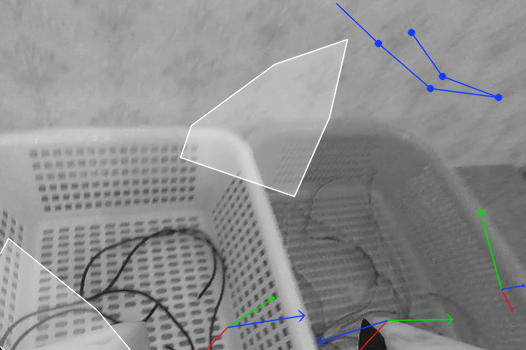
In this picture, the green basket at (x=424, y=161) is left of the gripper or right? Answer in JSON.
{"answer": "right"}
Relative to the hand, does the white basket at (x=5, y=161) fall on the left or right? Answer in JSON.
{"answer": "left"}
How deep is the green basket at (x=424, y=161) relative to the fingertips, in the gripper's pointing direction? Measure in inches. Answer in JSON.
{"answer_in": 15.1}
